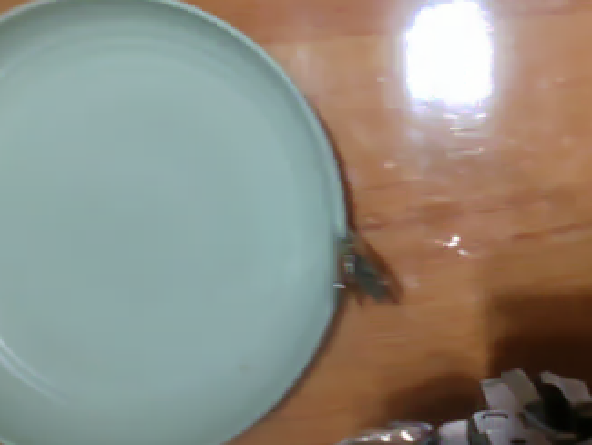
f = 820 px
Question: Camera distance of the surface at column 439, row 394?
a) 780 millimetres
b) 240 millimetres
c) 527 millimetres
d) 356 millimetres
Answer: d

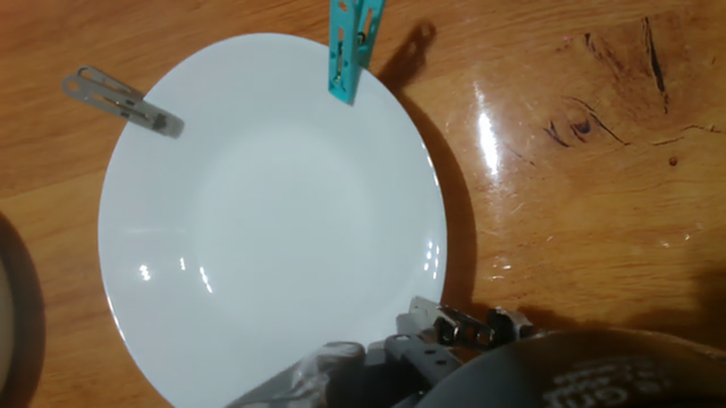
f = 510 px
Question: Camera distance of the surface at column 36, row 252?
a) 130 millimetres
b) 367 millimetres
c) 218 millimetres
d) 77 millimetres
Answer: b

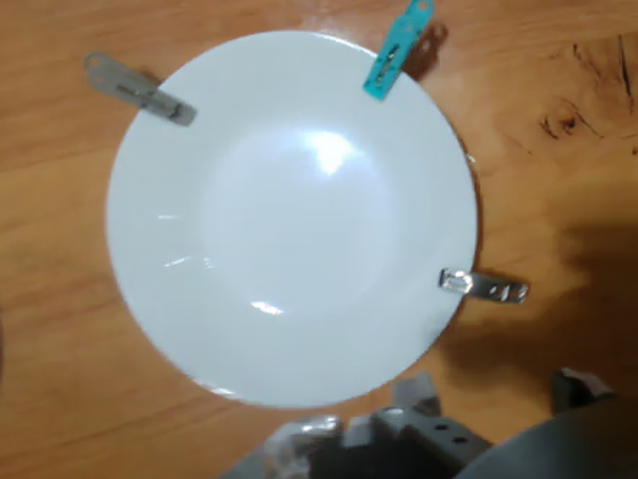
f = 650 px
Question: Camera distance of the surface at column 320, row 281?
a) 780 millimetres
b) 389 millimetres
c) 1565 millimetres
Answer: b

